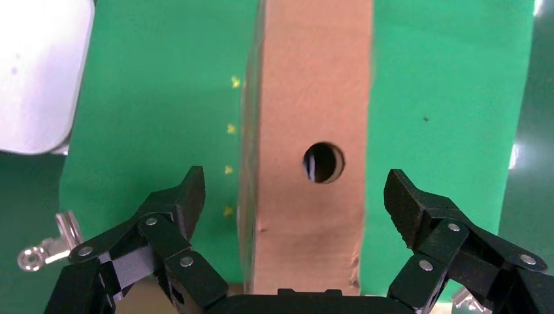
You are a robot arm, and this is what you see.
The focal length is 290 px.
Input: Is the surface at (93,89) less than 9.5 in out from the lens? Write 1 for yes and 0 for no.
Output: 0
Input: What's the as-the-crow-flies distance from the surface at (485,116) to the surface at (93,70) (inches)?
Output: 21.2
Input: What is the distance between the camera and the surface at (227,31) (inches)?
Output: 14.8
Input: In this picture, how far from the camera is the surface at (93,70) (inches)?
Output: 14.3
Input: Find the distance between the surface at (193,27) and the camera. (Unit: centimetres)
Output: 37.3
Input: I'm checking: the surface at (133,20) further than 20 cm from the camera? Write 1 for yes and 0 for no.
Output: 1
